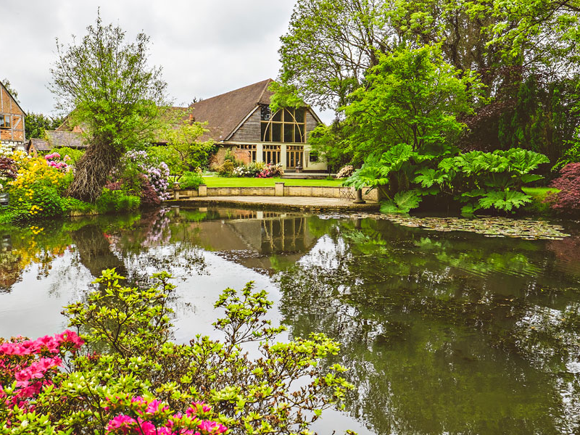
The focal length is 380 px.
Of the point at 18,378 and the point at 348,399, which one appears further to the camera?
the point at 348,399

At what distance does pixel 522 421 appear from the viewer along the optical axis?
8.18 ft

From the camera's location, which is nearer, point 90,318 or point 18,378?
point 18,378

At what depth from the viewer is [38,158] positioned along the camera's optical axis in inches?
503

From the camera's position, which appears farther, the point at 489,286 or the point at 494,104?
the point at 494,104

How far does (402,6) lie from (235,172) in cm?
1517

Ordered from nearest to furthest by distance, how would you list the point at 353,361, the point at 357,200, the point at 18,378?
1. the point at 18,378
2. the point at 353,361
3. the point at 357,200

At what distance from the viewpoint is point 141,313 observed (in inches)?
98.0

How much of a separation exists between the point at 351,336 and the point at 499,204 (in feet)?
32.3

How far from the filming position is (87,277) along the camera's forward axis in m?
5.51

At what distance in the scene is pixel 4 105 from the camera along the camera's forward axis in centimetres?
3237

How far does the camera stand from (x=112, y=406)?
1474 millimetres

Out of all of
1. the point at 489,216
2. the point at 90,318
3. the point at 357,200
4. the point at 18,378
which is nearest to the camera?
the point at 18,378

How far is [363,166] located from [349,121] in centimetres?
714

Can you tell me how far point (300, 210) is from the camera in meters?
13.7

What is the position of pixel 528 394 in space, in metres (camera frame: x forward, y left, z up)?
(2.77, -1.74, -1.29)

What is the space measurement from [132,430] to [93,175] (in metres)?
13.1

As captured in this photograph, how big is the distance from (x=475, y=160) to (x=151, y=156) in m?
11.4

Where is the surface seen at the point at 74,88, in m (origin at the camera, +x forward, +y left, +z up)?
(12.35, 7.17, 4.27)

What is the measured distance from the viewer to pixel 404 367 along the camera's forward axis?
10.3 feet

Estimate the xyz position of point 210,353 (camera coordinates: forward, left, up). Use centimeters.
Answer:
(220, 47, -80)

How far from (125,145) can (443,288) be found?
38.1ft

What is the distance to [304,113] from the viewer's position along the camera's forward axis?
35.7m
